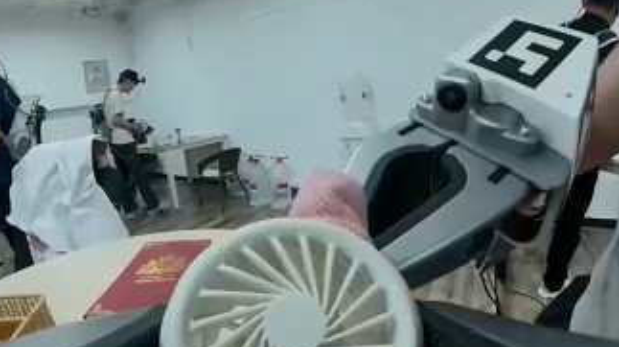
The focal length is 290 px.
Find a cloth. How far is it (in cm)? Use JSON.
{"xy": [326, 202], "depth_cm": 11.3}
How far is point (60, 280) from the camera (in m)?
0.575
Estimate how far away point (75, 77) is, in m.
3.915
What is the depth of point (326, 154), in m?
3.025
